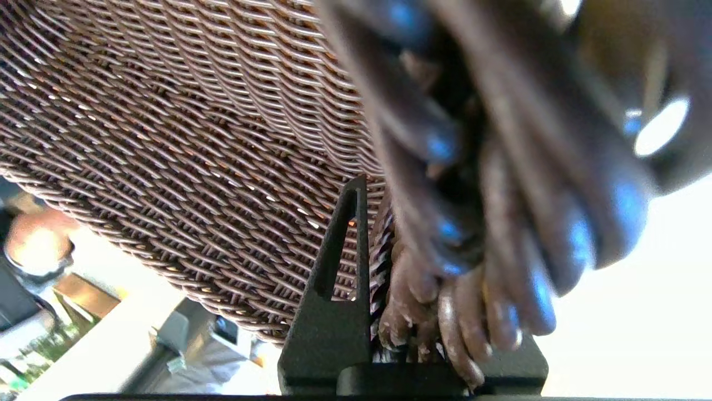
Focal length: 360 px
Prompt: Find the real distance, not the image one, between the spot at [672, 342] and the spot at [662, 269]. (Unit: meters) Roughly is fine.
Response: Around 0.09 m.

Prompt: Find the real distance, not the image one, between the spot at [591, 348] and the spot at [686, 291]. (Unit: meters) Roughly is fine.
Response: Around 0.11 m.

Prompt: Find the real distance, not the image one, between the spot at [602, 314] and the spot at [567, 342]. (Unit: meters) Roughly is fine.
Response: Around 0.05 m.

